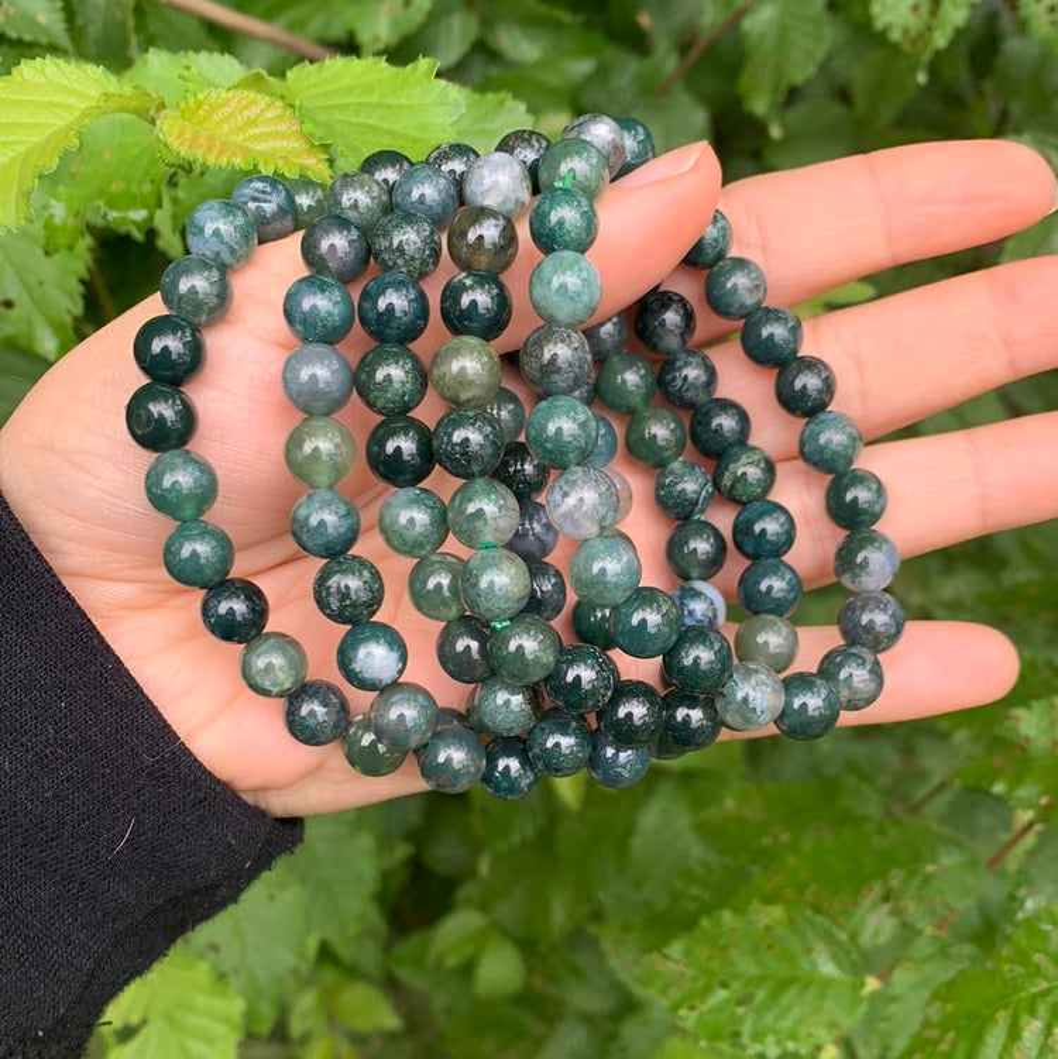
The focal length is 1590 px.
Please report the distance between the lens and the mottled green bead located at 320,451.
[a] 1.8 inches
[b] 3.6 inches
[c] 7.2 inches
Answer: c
